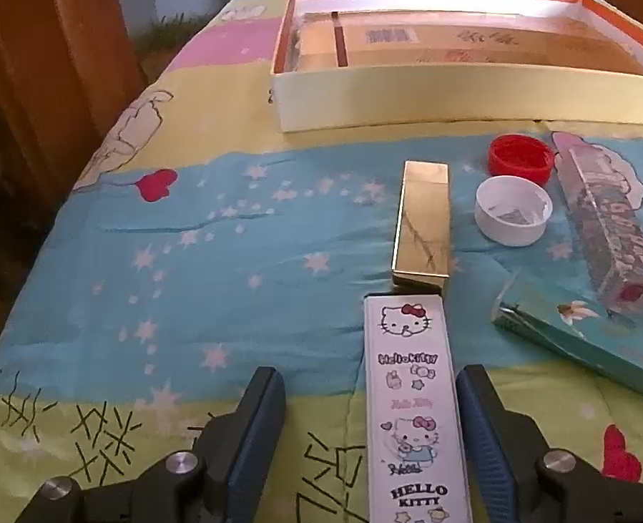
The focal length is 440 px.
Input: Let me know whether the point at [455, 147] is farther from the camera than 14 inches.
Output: No.
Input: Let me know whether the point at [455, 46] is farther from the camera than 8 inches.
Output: Yes.
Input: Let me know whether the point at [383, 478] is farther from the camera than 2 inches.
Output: Yes.
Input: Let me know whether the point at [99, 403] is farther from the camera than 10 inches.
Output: No.
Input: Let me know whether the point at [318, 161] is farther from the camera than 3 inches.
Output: Yes.
